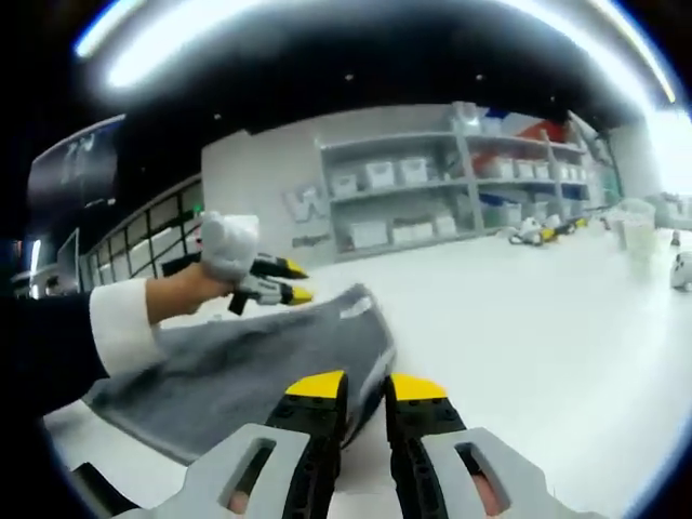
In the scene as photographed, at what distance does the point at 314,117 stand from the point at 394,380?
3286 millimetres

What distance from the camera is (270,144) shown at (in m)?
2.556

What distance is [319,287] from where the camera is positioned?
2.015 feet

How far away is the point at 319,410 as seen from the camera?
0.243ft

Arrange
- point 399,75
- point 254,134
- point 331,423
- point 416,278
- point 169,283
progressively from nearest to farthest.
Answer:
point 331,423 < point 169,283 < point 416,278 < point 399,75 < point 254,134

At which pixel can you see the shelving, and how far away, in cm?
(434,196), 274.0 cm

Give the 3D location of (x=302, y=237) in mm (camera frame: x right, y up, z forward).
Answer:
(-724, 394, 2759)

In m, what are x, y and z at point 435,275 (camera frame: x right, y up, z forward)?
(0.168, -0.014, 0.499)

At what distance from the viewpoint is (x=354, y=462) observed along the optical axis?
3.73 inches

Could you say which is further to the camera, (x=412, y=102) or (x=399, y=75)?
(x=412, y=102)

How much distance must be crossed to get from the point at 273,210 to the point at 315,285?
2402 millimetres

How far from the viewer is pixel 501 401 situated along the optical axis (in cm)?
11.4

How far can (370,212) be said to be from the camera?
9.028 ft

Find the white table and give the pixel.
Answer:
[542,346]

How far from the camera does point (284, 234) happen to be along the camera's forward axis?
2738 mm

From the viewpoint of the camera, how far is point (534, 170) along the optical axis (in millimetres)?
2146

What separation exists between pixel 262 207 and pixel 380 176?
1.571m

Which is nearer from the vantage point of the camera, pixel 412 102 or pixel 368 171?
pixel 368 171

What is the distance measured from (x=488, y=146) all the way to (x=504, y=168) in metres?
0.490
